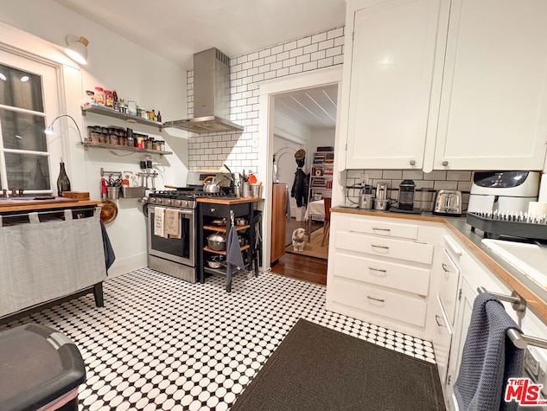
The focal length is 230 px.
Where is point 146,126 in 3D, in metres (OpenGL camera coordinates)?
(-1.59, 0.98, -2.84)

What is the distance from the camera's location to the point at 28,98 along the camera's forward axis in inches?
80.3

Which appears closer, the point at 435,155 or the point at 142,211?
the point at 435,155

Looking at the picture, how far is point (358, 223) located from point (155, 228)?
215cm

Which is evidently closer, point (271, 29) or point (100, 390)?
point (100, 390)

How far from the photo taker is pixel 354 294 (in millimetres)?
1878

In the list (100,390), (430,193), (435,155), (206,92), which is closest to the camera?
(100,390)

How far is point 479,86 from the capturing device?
151 cm

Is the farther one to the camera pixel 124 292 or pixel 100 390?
pixel 124 292

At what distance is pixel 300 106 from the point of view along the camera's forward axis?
4.56 metres

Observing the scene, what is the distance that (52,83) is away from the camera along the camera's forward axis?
214 cm

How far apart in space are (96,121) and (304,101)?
3274 mm

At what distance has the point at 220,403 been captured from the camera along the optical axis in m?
1.16

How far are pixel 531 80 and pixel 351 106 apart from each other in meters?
1.08

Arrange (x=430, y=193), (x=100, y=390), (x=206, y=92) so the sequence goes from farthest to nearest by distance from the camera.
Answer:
1. (x=206, y=92)
2. (x=430, y=193)
3. (x=100, y=390)

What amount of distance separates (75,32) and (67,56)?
26cm

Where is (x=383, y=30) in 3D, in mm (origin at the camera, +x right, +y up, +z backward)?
(842, 1336, -1724)

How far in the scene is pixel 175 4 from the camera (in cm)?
200

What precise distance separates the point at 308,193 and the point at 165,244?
14.4 ft

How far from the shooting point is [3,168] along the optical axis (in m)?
1.93

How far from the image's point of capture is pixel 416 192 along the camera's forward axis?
209 centimetres

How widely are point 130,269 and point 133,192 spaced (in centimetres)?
94

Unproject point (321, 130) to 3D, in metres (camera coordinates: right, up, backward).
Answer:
(1.38, 2.17, -6.50)
